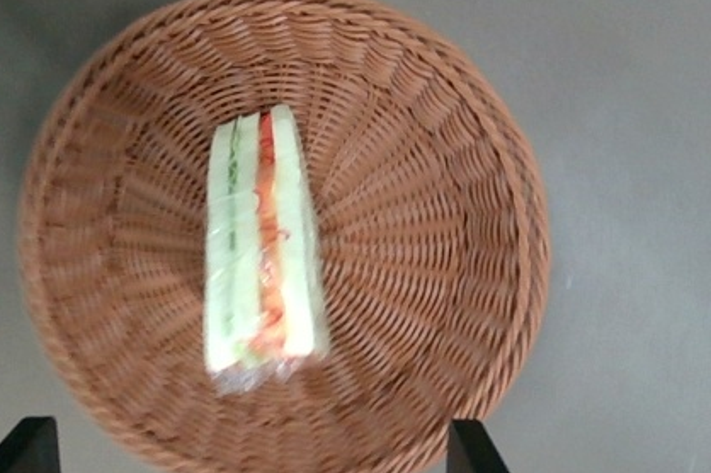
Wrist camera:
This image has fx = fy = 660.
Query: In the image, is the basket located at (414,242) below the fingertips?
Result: No.
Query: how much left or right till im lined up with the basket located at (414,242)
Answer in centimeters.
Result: Right: 7.7 cm.
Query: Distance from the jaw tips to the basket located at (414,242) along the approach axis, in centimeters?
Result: 23.0 cm.
